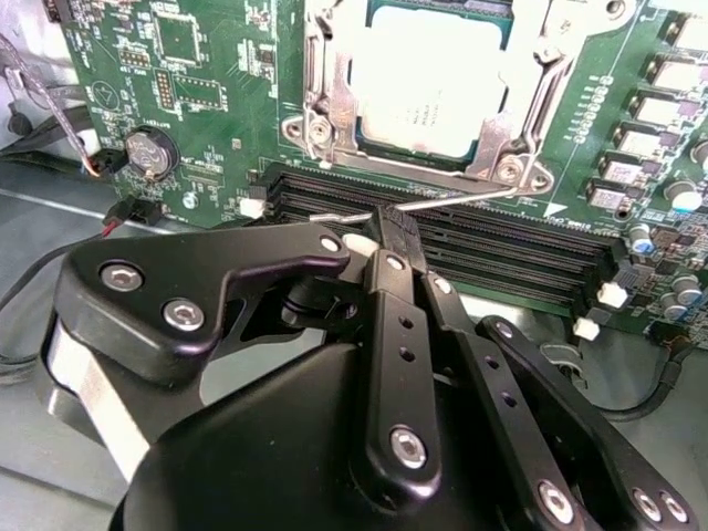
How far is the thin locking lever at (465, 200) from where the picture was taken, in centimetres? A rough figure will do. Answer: Approximately 17 cm
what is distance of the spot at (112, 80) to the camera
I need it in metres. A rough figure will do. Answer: Approximately 0.18 m
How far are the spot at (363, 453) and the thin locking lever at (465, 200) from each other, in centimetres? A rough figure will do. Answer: Approximately 13 cm
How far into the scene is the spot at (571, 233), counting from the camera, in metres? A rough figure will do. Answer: Approximately 0.17 m
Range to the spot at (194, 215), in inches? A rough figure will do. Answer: Approximately 9 in
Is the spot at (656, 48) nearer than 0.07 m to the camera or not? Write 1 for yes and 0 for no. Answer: 0
